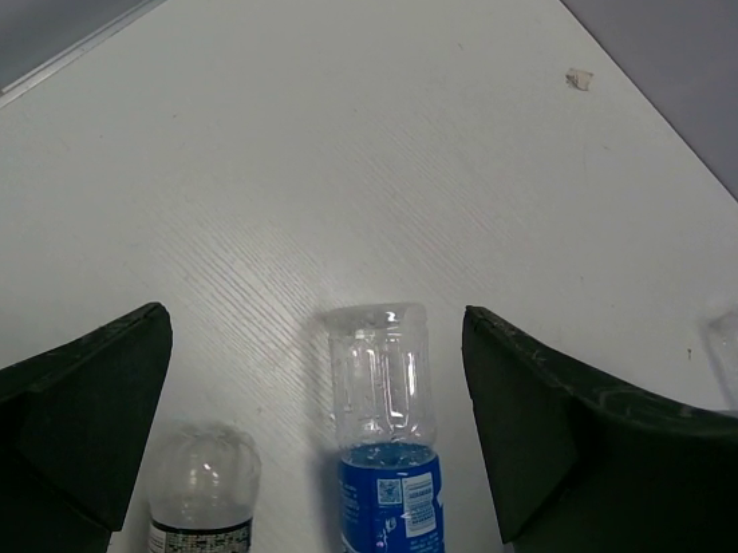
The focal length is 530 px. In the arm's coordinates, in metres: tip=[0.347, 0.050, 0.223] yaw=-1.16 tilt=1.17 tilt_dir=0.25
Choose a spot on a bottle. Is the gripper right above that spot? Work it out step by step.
Bottle: pixel (391, 513)
Where the gripper would land: (219, 360)
Gap right in the image ~ 0.092 m
Gap up in the image ~ -0.086 m
Image right, in the arm's axes = (cos(yaw), sin(yaw)) = (cos(-1.16), sin(-1.16)) = (0.399, -0.917)
Image up, in the arm's axes = (-sin(yaw), cos(yaw)) = (0.917, 0.399)
Move = gap right * image right + gap up * image up = 0.092 * (0.399, -0.917) + (-0.086) * (0.917, 0.399) = (-0.042, -0.119) m
Goal = tip + move = (0.347, 0.050) + (-0.042, -0.119) = (0.305, -0.069) m
Length of the move = sqrt((-0.042)**2 + (-0.119)**2) = 0.126 m
Lined up (within 0.02 m)? 0.126 >= 0.02, so no
